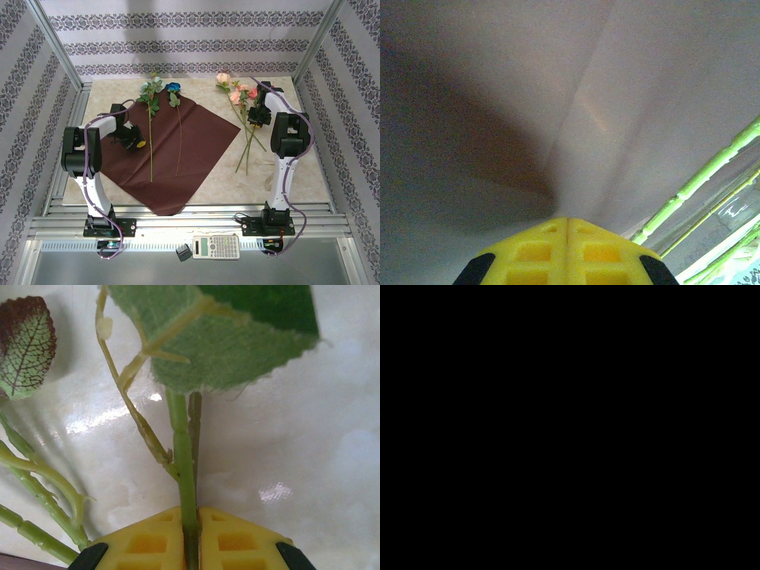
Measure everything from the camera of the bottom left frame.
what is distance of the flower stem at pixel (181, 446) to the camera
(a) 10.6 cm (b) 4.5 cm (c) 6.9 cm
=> c
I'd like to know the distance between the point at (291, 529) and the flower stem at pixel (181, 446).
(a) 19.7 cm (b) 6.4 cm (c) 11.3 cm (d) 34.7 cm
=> b
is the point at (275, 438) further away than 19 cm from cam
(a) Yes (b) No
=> b
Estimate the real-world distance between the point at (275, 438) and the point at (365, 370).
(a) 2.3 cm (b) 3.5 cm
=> b
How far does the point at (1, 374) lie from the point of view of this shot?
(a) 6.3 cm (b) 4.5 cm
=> a
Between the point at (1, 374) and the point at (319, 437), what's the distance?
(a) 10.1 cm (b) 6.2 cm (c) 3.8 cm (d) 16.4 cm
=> a
